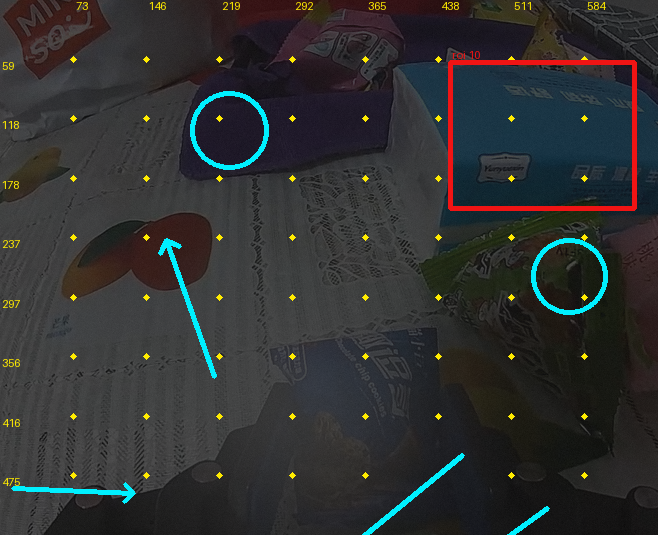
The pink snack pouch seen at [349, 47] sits 200 mm from the camera.
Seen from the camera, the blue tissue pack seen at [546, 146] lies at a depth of 121 mm.
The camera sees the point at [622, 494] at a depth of 86 mm.
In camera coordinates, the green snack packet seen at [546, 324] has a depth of 89 mm.
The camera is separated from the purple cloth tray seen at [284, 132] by 198 mm.
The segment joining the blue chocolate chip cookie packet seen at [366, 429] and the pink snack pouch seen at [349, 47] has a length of 193 mm.
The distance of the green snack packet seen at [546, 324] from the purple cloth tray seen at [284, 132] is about 157 mm.
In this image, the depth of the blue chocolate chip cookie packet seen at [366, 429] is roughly 99 mm.
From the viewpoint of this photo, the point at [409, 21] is 332 mm away.
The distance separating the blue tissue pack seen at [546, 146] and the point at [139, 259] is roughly 177 mm.
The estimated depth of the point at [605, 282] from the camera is 75 mm.
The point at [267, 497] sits 74 mm from the camera.
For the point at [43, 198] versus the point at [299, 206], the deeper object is the point at [43, 198].
